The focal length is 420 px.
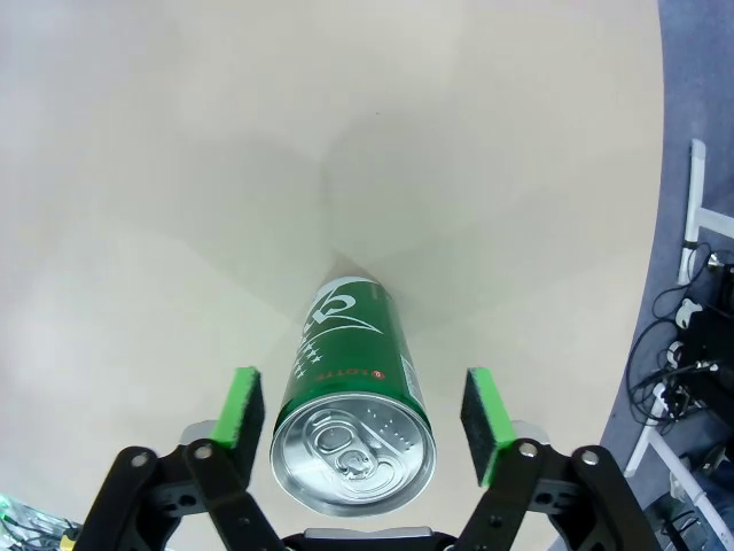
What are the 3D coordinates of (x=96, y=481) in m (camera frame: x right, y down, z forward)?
(-0.261, 0.190, 0.312)

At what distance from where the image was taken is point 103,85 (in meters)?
0.206

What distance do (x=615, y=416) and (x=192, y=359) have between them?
5.368 feet

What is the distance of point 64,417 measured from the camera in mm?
287

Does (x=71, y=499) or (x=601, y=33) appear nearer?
(x=601, y=33)

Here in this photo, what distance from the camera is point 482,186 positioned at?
0.753ft

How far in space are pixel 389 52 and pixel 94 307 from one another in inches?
10.06

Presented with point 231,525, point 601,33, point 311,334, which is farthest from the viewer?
point 601,33

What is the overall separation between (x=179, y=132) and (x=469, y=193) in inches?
6.83

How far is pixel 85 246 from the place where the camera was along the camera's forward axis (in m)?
0.239

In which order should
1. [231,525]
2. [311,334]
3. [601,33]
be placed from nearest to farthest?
[231,525], [311,334], [601,33]

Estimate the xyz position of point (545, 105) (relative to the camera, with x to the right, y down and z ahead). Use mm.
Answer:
(104, -105, 213)

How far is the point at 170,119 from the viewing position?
215mm

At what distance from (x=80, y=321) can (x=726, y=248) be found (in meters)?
1.822

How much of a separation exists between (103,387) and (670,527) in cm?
244.6

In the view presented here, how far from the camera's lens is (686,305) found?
1196 millimetres

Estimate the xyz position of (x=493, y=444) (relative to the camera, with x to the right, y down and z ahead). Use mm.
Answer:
(34, 44, 105)

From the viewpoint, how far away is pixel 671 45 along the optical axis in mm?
949

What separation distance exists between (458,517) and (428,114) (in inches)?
12.39

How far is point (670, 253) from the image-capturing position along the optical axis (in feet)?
3.857

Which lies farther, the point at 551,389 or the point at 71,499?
the point at 71,499

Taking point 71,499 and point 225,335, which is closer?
point 225,335

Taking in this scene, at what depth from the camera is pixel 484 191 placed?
23.0 centimetres
